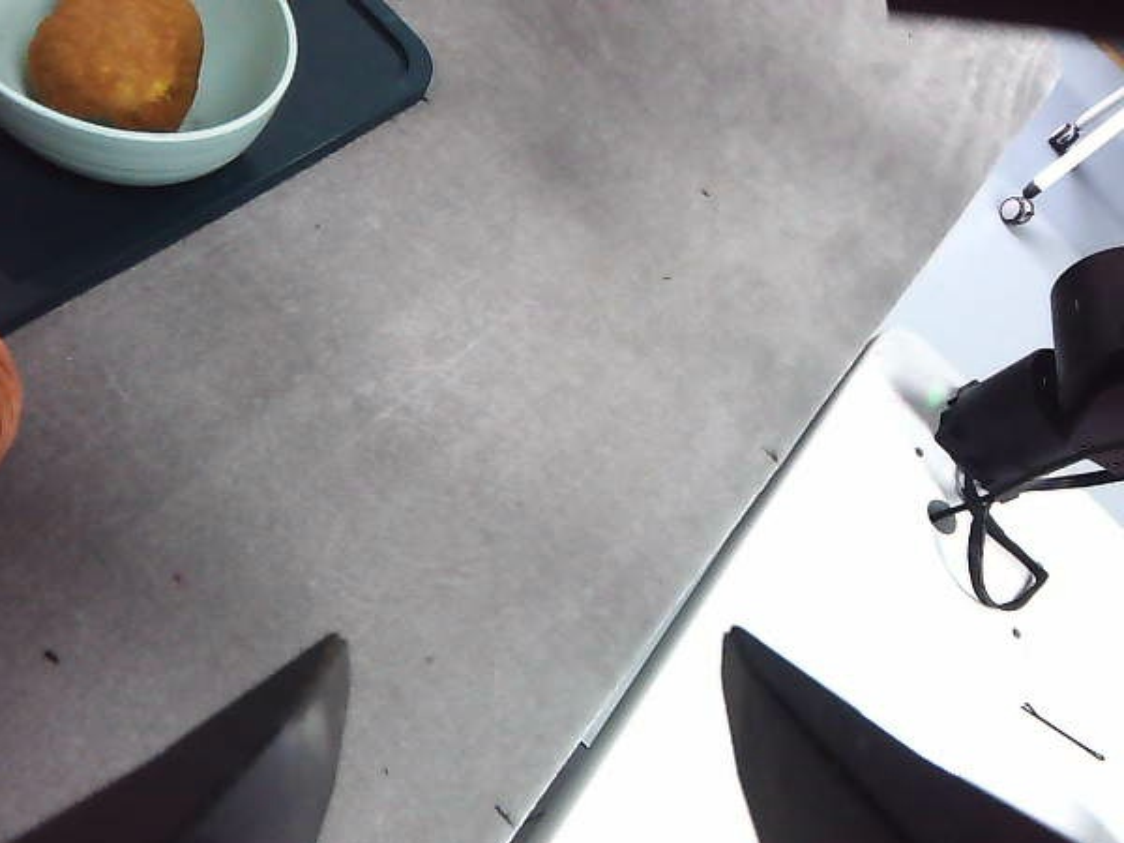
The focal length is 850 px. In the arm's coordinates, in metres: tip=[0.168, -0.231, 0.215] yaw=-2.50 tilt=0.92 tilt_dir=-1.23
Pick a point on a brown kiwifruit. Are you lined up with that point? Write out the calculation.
Brown kiwifruit: at (118, 62)
Going straight down, the gripper lands at: (325, 809)
Error right in the picture: about -0.110 m
Error up in the picture: about 0.235 m
Picture right, in the arm's axes = (cos(yaw), sin(yaw)) = (cos(-2.50), sin(-2.50)) = (-0.801, -0.598)
Picture up, in the arm's axes = (-sin(yaw), cos(yaw)) = (0.598, -0.801)
Move = error right * picture right + error up * picture up = -0.110 * (-0.801, -0.598) + 0.235 * (0.598, -0.801) = (0.229, -0.122) m
Target = tip + move = (0.168, -0.231) + (0.229, -0.122) = (0.397, -0.353) m
Length of the move = sqrt(0.229^2 + (-0.122)^2) = 0.259 m
Lined up (within 0.02 m)? 0.259 >= 0.02, so no
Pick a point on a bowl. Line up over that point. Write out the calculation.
Bowl: at (246, 85)
Going straight down, the gripper lands at: (325, 809)
Error right in the picture: about -0.070 m
Error up in the picture: about 0.263 m
Picture right, in the arm's axes = (cos(yaw), sin(yaw)) = (cos(-2.50), sin(-2.50)) = (-0.801, -0.598)
Picture up, in the arm's axes = (-sin(yaw), cos(yaw)) = (0.598, -0.801)
Move = error right * picture right + error up * picture up = -0.070 * (-0.801, -0.598) + 0.263 * (0.598, -0.801) = (0.213, -0.169) m
Target = tip + move = (0.168, -0.231) + (0.213, -0.169) = (0.381, -0.400) m
Length of the move = sqrt(0.213^2 + (-0.169)^2) = 0.272 m
Already lined up (within 0.02 m)? 0.272 >= 0.02, so no
